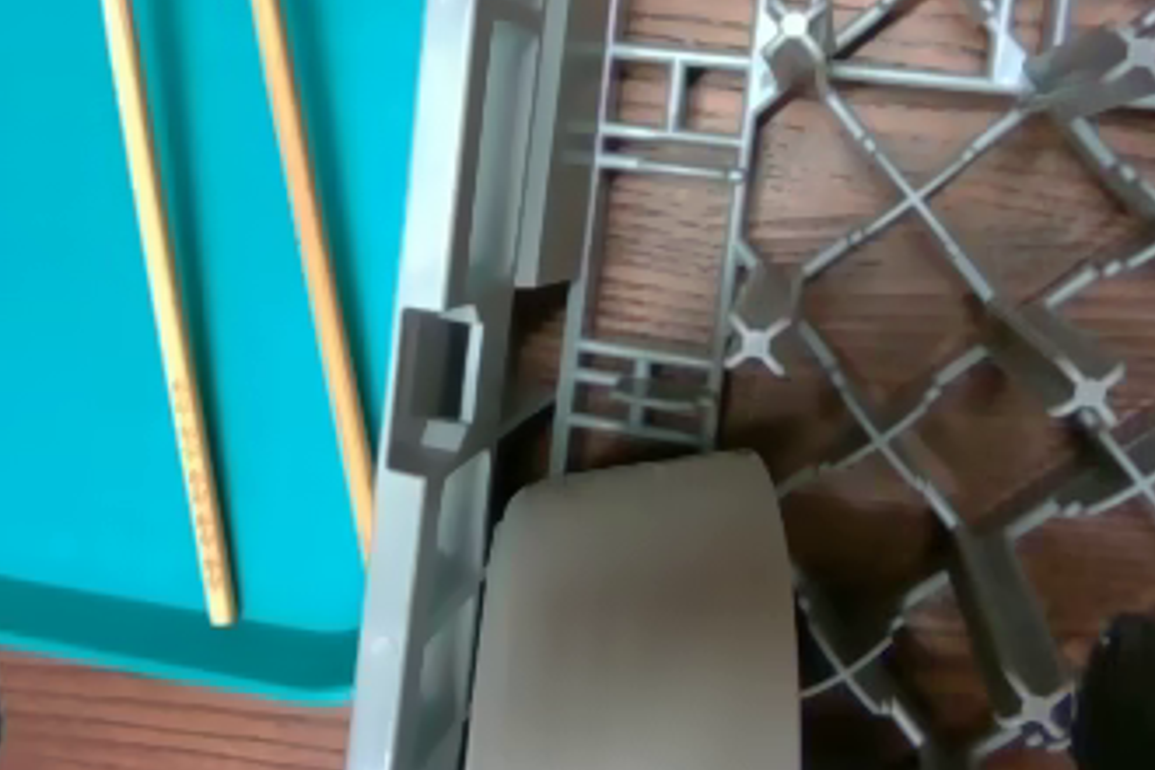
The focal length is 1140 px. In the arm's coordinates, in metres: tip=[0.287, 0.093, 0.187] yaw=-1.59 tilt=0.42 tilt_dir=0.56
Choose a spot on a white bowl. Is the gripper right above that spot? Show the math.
White bowl: at (628, 649)
Spot straight below the gripper: (716, 341)
Gap right in the image ≈ -0.003 m
Gap up in the image ≈ -0.031 m
Image right, in the arm's axes = (cos(yaw), sin(yaw)) = (cos(-1.59), sin(-1.59)) = (-0.019, -1.000)
Image up, in the arm's axes = (-sin(yaw), cos(yaw)) = (1.000, -0.019)
Move = gap right × image right + gap up × image up = -0.003 × (-0.019, -1.000) + (-0.031) × (1.000, -0.019) = (-0.031, 0.004) m
Target = tip + move = (0.287, 0.093) + (-0.031, 0.004) = (0.256, 0.097) m
Distance to move = √((-0.031)² + 0.004²) = 0.031 m
Lined up (within 0.02 m)? 0.031 ≥ 0.02, so no
